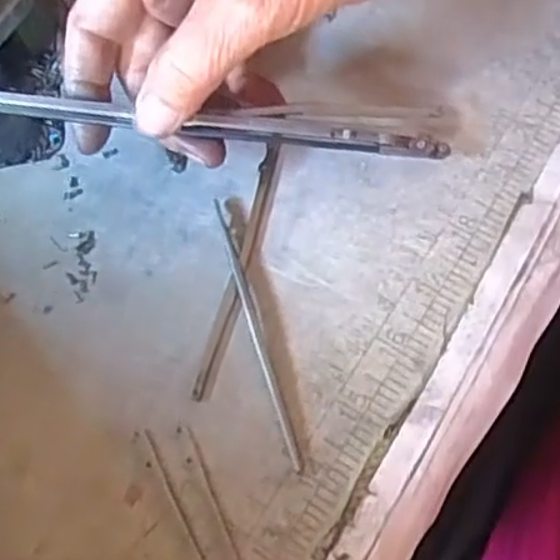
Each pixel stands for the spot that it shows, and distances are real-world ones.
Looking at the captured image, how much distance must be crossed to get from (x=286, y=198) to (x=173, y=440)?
94 millimetres

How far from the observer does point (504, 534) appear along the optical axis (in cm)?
35.4

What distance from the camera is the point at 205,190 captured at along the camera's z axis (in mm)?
285

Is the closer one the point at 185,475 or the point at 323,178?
the point at 185,475

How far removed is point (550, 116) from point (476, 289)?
7.8 centimetres

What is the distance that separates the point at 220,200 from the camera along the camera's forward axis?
284mm

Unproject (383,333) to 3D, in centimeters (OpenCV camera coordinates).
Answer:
(3.5, 1.8, 26.6)

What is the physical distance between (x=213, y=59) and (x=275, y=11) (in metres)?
0.024

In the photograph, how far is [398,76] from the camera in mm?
297

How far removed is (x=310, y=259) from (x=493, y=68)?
108 millimetres

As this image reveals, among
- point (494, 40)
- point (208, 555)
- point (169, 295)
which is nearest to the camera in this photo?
point (208, 555)

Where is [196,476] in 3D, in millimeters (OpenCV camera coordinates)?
(-26, 63, 253)

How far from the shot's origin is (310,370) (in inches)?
10.39

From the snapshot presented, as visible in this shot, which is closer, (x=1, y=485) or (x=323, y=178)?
(x=1, y=485)

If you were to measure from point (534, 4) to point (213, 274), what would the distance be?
6.75 inches

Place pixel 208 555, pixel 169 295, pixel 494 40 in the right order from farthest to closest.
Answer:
pixel 494 40, pixel 169 295, pixel 208 555

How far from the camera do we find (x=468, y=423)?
25.3 centimetres

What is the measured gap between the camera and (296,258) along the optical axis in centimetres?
27.6

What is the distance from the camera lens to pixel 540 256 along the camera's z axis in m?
0.269

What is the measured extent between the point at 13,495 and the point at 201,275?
0.308 feet

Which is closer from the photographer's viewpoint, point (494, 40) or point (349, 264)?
point (349, 264)

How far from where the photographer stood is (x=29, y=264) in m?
0.279

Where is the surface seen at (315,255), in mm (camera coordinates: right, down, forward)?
(13, -9, 276)
